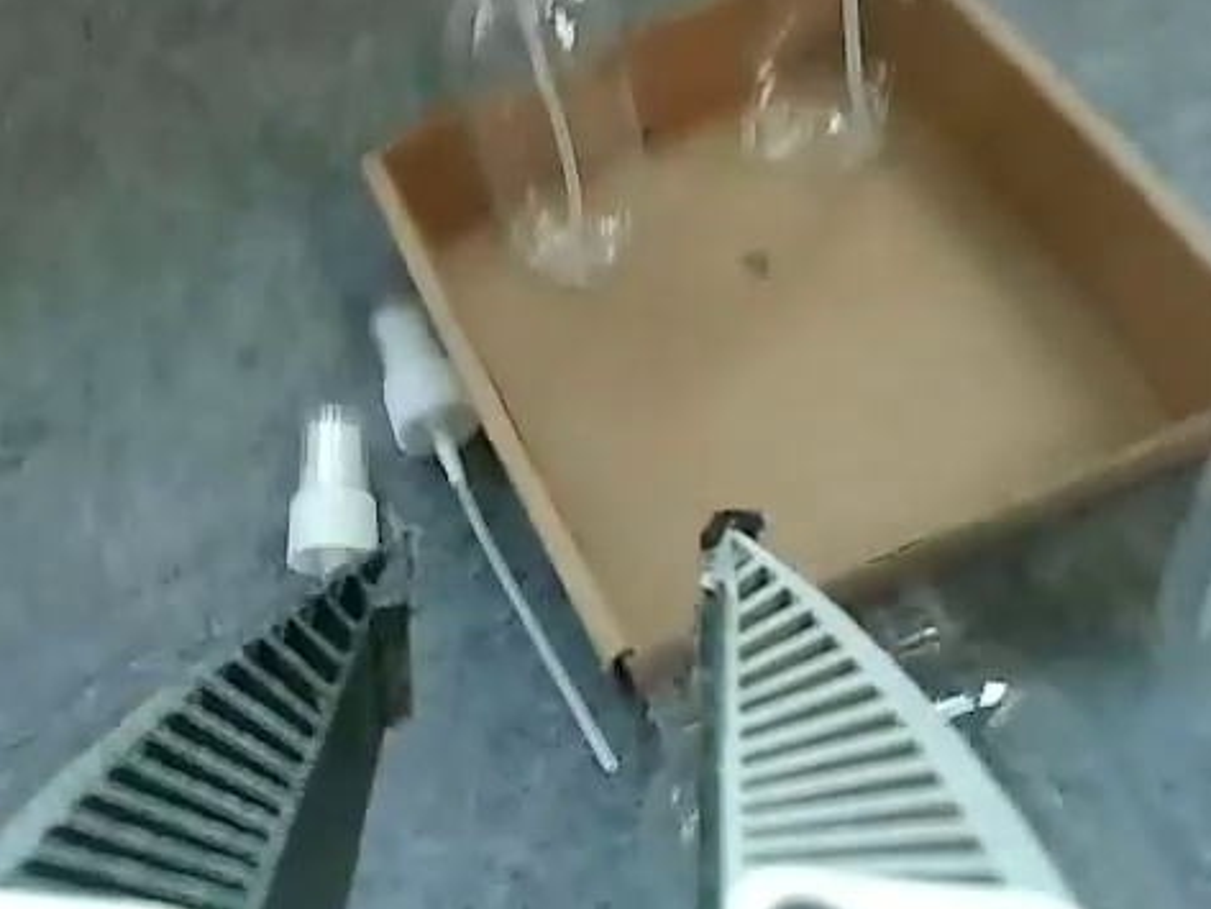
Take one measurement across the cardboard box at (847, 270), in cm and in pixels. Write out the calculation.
Physical size ~ 15.3 cm
Endpoints: (491, 435), (1123, 144)
Apparent size = sqrt((1123 - 491)**2 + (435 - 144)**2) = 696 px
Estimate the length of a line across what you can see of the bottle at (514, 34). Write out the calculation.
Physical size ~ 3.7 cm
Endpoints: (448, 47), (617, 15)
Apparent size = sqrt((617 - 448)**2 + (47 - 15)**2) = 172 px
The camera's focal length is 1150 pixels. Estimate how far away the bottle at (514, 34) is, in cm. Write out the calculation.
Depth = focal length * physical size / apparent size = 1150 * 3.7 / 172 = 24.7 cm
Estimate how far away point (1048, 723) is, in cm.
24.3
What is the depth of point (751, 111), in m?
0.328
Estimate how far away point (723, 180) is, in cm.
32.0
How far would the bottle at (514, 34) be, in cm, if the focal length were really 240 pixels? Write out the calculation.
Depth = focal length * physical size / apparent size = 240 * 3.7 / 172 = 5.2 cm
